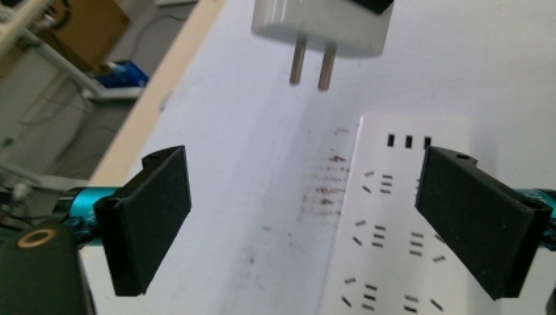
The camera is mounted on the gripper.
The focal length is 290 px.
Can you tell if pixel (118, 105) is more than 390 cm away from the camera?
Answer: no
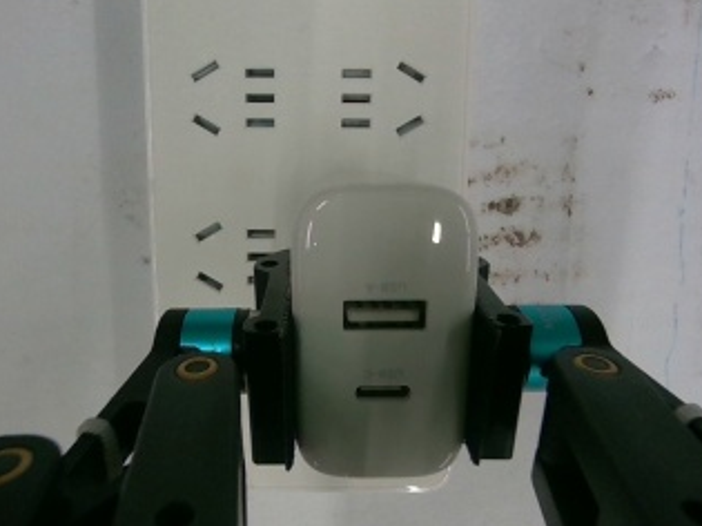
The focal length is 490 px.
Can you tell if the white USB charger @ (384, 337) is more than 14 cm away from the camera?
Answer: no
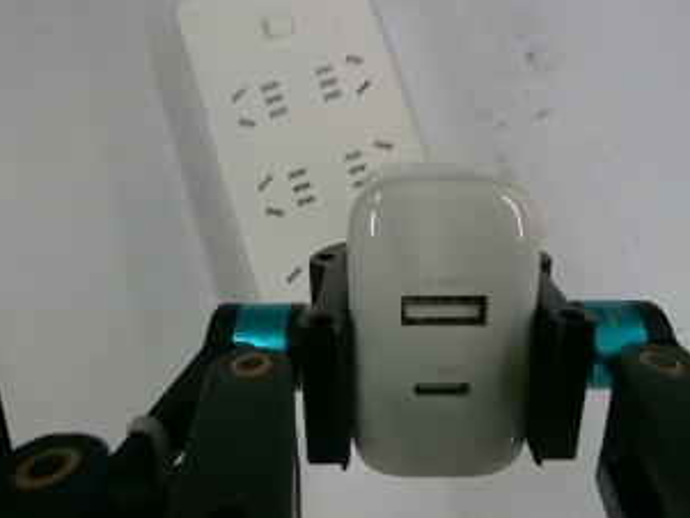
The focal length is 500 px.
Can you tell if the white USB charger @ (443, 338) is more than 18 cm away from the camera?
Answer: no
